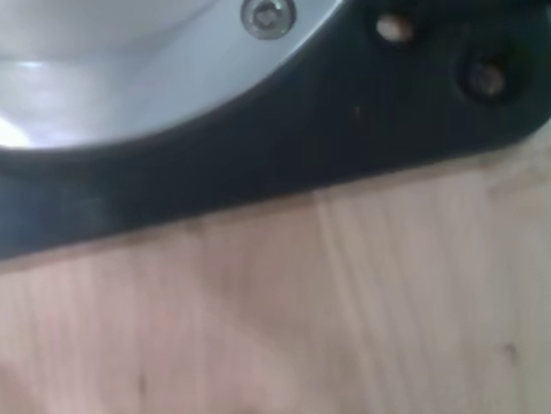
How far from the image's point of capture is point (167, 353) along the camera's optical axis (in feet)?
0.60

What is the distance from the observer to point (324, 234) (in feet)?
0.61

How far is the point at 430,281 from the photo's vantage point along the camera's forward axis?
0.19m

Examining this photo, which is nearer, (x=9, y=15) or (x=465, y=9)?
(x=9, y=15)

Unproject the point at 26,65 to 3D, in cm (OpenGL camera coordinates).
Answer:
(-4.0, 2.3, -17.4)

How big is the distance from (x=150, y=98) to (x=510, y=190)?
0.06m

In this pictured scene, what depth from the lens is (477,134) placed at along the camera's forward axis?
0.612 ft

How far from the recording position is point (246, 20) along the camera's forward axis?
17.7cm

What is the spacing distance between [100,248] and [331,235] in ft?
0.13

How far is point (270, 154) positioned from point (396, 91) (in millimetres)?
24

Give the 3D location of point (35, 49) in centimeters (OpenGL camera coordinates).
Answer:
(-3.8, 2.5, -17.1)

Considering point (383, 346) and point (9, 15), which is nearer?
point (9, 15)

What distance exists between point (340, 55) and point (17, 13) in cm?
5.6

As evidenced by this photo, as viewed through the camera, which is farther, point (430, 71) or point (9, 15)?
point (430, 71)

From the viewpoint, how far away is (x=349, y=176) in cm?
18.5

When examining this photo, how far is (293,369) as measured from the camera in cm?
18.3

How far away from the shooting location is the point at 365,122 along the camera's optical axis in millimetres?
186

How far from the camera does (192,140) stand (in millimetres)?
185

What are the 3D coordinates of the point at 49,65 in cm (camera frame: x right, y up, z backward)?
(-3.6, 2.3, -17.4)

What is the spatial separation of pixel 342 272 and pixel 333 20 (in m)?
0.04

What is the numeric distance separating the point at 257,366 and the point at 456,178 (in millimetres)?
46
